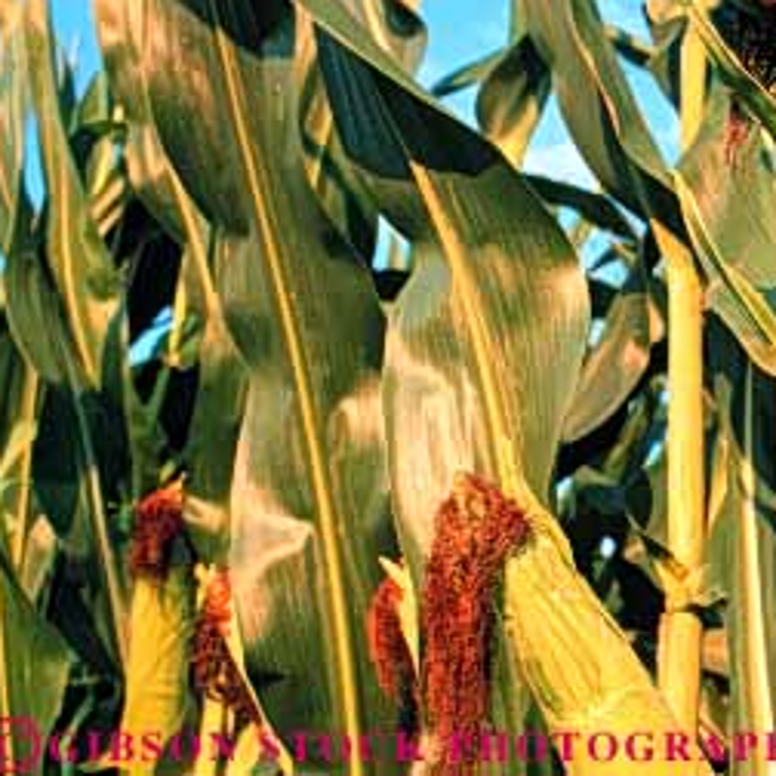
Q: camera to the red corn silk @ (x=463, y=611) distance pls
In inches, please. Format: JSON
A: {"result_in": 29.9}
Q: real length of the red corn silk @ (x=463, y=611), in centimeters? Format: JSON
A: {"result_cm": 9.7}
